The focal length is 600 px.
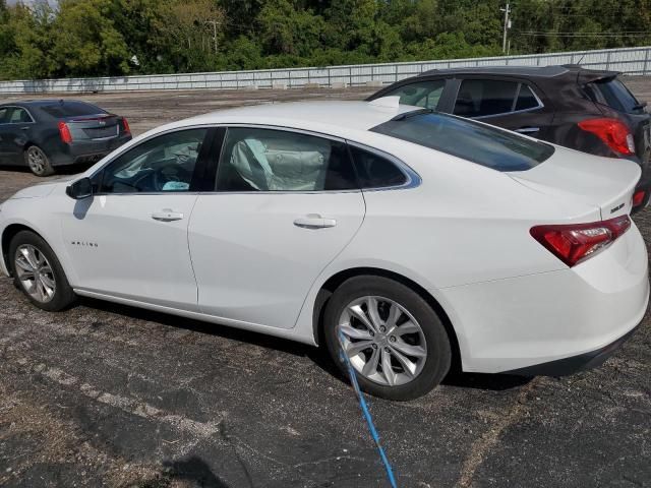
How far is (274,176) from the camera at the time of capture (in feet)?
11.3

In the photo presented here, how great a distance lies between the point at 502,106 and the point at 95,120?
25.5 ft

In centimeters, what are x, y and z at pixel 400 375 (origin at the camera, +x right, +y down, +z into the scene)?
(40, 70, 316)

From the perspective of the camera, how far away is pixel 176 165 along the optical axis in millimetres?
3877

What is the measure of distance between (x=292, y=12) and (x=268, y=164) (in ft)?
203

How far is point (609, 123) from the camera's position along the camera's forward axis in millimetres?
5242

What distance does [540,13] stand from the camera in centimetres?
6900

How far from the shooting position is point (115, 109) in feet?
90.6

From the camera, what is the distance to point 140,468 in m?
2.79

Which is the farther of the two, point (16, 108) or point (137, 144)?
point (16, 108)

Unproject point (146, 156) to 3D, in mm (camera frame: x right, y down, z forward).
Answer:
(-1199, -591, 3998)

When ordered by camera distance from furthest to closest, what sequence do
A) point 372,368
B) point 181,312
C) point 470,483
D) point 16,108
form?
point 16,108 → point 181,312 → point 372,368 → point 470,483

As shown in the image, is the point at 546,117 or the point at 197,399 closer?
the point at 197,399

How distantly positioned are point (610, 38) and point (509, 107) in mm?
69944

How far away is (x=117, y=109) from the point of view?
2752 cm

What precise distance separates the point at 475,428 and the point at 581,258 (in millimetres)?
989

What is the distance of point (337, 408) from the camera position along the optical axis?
3.21 m

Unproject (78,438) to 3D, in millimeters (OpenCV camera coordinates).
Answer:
(-1257, 992, 3033)

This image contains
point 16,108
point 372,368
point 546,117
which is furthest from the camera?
point 16,108

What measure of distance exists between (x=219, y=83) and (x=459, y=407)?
44.0 metres

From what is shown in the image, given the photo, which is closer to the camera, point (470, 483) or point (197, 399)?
point (470, 483)

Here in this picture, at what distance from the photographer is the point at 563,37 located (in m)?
69.0

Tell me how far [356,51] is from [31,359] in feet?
184
